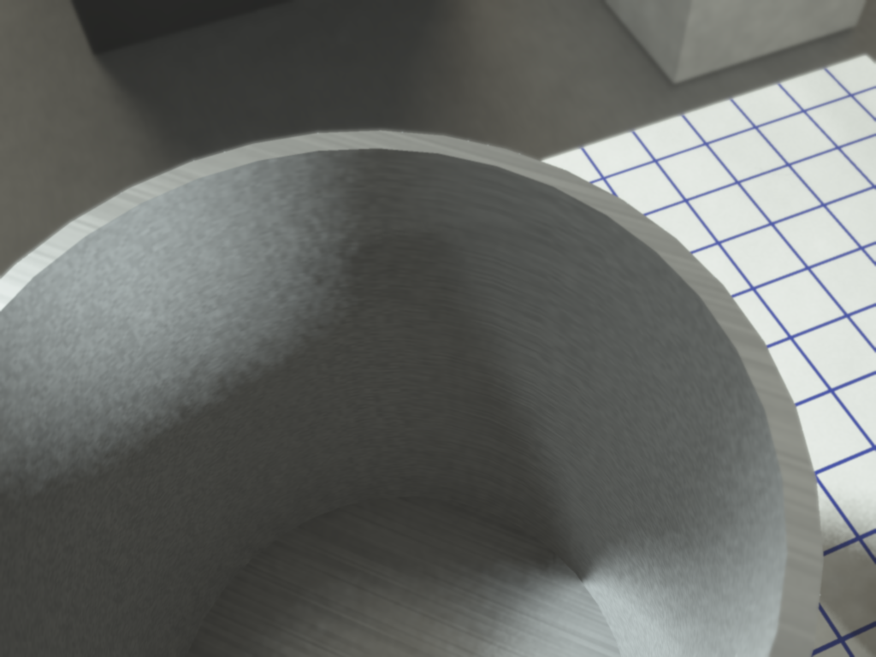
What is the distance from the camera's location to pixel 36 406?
0.360 feet

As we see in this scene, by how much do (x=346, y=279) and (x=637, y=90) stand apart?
125.2 cm

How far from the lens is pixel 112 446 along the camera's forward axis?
12.7 cm

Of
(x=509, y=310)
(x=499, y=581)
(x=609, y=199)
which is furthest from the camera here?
(x=499, y=581)

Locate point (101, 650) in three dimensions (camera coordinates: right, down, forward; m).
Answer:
(-0.048, 0.046, 0.135)

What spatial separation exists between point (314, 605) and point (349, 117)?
1.170 metres

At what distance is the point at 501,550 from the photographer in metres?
0.182

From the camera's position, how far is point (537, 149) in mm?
1248

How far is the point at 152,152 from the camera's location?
49.83 inches

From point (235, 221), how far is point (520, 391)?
0.171ft

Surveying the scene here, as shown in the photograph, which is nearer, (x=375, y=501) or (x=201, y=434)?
(x=201, y=434)

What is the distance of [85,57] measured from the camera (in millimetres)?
1381

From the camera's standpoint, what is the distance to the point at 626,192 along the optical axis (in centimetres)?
23.9

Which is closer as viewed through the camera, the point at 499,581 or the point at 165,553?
the point at 165,553

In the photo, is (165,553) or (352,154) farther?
(165,553)

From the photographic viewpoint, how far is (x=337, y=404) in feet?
0.515

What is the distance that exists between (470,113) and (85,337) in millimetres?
1217

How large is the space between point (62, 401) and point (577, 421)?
0.071 metres

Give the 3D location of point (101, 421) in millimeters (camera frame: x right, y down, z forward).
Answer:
(-43, 12, 123)

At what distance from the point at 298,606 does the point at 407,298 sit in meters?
0.074

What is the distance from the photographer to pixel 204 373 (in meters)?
0.135

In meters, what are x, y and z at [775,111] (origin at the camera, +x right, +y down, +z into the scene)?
(0.090, -0.058, 0.254)

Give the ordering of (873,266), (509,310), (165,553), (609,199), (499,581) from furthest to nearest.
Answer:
(873,266) > (499,581) > (165,553) > (509,310) > (609,199)
